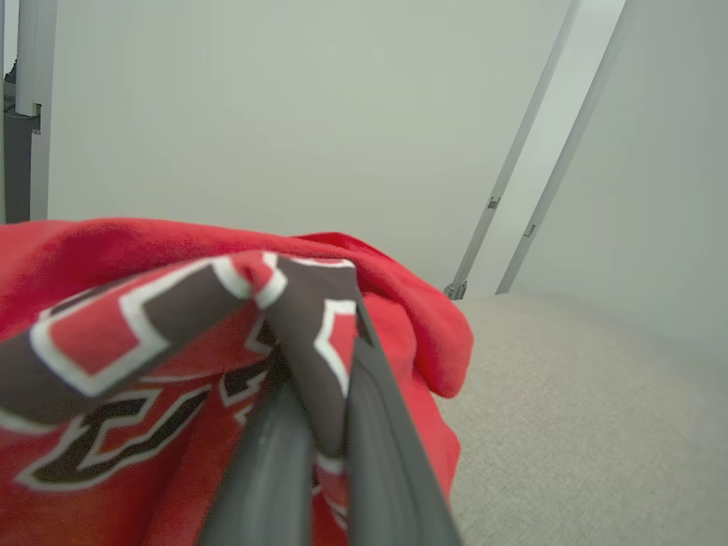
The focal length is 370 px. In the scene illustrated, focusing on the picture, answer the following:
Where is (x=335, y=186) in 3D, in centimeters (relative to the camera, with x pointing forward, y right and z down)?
(71.1, -5.7, -16.7)

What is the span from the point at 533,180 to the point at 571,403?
0.871m

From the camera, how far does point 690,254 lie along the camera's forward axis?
820 millimetres

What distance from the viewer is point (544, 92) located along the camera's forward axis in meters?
1.036

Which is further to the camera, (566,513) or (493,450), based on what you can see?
(493,450)

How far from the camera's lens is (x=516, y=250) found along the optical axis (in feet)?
3.869

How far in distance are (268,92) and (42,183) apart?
0.321 meters

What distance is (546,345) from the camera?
0.527 metres

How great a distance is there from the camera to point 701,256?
80.5 centimetres

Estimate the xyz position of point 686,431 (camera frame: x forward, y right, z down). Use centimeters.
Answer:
(41.7, 35.2, 17.4)

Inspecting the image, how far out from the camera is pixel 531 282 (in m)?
1.146

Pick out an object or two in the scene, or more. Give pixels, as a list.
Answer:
- lettered jersey (101, 340)

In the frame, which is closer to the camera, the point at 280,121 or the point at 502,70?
the point at 280,121

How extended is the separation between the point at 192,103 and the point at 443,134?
0.568 m

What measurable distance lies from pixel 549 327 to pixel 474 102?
0.564 m

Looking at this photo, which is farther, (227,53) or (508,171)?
(508,171)

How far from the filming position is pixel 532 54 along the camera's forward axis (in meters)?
0.961

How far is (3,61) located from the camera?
1.088ft
